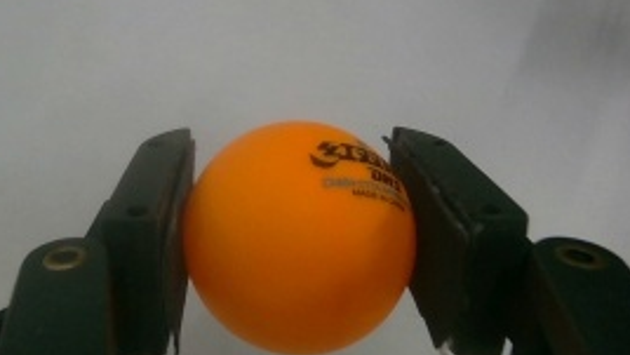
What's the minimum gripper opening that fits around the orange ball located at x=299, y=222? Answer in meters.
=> 0.034 m.
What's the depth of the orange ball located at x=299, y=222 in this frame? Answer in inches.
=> 2.7 in.
